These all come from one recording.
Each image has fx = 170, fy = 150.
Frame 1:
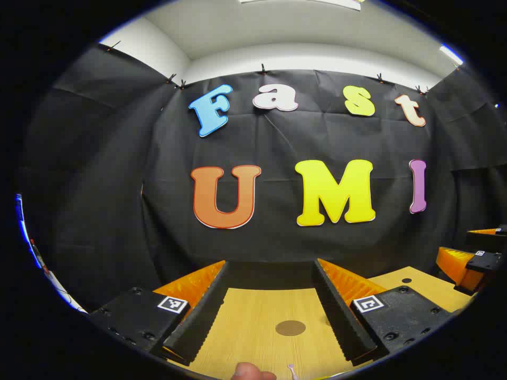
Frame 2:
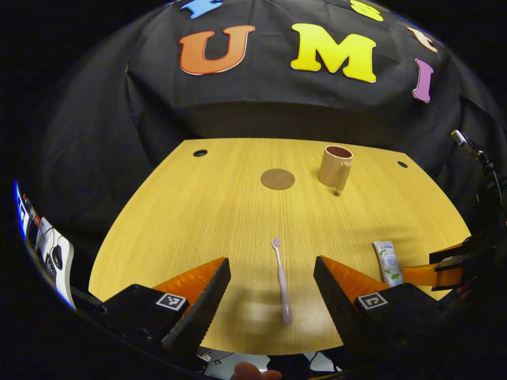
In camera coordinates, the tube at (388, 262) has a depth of 7.2 in.
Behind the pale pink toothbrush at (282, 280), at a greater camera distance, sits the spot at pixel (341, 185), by 4.7 in.
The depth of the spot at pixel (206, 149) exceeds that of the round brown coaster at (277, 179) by 5.7 in.
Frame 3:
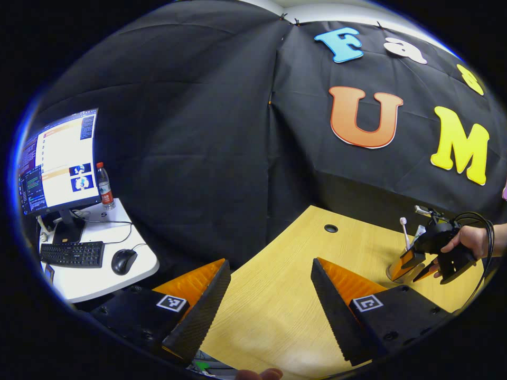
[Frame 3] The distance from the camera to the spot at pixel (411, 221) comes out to 17.8 in.
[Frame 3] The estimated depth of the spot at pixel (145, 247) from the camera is 13.8 in.
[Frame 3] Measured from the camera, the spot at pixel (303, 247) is 17.5 in away.
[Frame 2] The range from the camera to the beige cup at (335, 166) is 12.5 in.
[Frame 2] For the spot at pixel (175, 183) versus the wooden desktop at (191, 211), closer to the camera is the wooden desktop at (191, 211).
